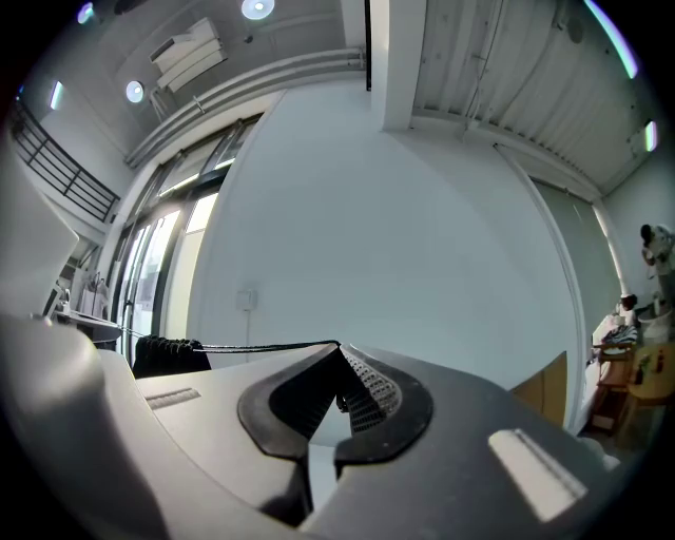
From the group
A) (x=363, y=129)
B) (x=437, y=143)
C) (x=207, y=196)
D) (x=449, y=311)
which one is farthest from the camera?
(x=207, y=196)

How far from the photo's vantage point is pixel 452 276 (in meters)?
0.572

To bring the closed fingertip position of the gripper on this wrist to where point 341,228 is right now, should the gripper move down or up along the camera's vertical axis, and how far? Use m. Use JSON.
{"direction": "up", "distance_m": 0.218}

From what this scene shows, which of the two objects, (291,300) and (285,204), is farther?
(285,204)

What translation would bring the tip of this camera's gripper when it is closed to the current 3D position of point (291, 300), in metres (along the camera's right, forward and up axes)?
(-0.177, 0.508, -0.087)

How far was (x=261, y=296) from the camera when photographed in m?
0.632

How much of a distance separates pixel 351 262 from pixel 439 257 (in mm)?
376

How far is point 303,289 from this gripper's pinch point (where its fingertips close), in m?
0.535

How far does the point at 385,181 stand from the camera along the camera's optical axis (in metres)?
0.767

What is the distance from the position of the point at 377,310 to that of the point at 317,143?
1130mm

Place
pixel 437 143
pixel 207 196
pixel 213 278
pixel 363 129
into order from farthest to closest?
1. pixel 207 196
2. pixel 363 129
3. pixel 437 143
4. pixel 213 278

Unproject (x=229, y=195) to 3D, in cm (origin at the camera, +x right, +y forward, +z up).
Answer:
(-71.4, 87.9, 46.0)

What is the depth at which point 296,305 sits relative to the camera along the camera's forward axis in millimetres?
605

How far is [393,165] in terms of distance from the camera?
2.653ft

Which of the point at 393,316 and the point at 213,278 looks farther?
the point at 213,278

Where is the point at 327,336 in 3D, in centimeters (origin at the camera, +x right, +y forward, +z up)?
(-3.7, 55.2, -26.4)

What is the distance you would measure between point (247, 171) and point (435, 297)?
4.449 ft

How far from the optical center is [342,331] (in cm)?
55.4

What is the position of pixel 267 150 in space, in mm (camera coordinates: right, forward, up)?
(-545, 1015, 894)

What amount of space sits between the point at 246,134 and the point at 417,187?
3.274m

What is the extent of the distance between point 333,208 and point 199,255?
31.18 inches

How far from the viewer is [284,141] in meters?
1.027

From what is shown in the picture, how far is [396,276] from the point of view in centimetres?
60.0

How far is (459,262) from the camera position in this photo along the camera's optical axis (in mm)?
588

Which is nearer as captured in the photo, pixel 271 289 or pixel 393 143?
pixel 271 289

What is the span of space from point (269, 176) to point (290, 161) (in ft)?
0.565

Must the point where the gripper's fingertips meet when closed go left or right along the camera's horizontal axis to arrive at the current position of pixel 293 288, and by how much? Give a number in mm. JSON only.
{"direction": "left", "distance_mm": 172}
